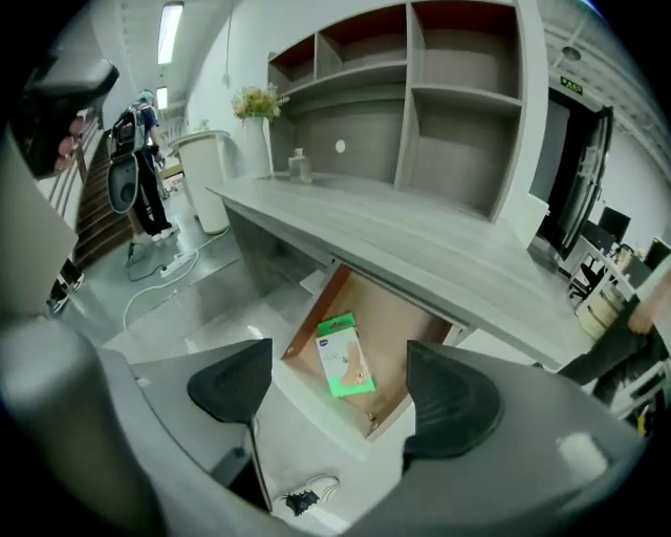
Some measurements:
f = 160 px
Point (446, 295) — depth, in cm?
10.7
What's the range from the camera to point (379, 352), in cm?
22.4
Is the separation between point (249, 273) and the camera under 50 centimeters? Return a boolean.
false
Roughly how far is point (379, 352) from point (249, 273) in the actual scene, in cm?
81.1
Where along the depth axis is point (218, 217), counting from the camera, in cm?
102.0
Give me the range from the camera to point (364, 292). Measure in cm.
26.6
